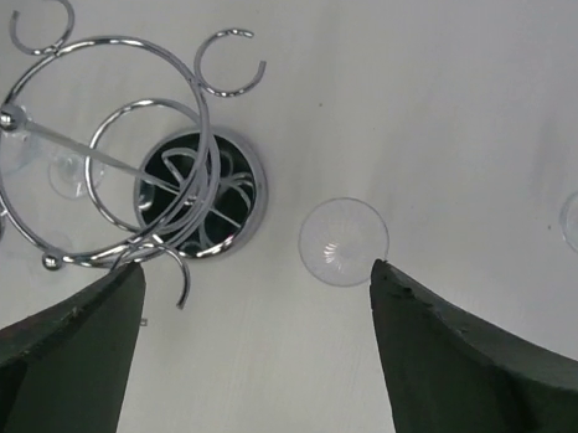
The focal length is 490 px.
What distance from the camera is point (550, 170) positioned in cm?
48.2

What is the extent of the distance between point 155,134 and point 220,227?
0.14 meters

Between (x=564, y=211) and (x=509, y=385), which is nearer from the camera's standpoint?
(x=509, y=385)

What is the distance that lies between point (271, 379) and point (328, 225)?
166 mm

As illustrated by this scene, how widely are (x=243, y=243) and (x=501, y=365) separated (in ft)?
1.45

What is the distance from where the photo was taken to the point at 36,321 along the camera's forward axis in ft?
0.31

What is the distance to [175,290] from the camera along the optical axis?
0.52 m

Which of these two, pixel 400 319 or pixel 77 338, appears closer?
pixel 77 338

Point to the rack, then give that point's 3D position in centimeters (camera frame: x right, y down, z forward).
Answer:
(246, 192), at (-4.5, -2.5, 50.5)

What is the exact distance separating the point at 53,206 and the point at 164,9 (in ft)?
0.87

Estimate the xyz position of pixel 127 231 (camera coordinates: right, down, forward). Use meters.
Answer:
(-0.179, 0.016, 0.530)

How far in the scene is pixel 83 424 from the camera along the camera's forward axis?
0.10 meters

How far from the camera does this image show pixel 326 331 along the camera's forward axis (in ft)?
1.61

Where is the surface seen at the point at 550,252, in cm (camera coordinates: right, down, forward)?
(24.9, 3.4, 47.2)

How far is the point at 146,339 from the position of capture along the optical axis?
1.687 feet

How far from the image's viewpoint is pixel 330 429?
47.7 centimetres

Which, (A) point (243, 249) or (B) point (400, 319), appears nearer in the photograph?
(B) point (400, 319)

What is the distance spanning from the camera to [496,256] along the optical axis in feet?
1.57
